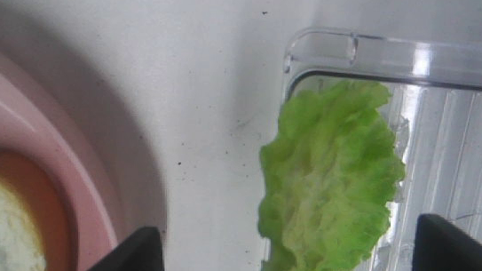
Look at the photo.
(1) Would the lettuce located at (332,169) sit on the right once the photo is rotated through 180 degrees?
[A] yes
[B] no
Solution: B
(2) Dragging the lettuce located at (332,169) to the left in the image: toward the centre or away from the centre?
[A] away from the centre
[B] toward the centre
Solution: B
(3) From the point of view of a person staring straight into this camera, is the pink plate located at (76,164) toward their right or left?
[A] left
[B] right
Solution: B
